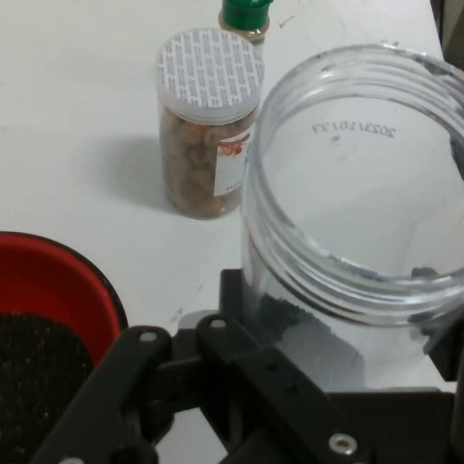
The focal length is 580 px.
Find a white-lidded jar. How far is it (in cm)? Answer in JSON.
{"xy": [209, 68], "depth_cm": 34.4}
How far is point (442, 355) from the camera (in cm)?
15.9
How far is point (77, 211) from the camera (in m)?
0.426
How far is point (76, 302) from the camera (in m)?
0.352
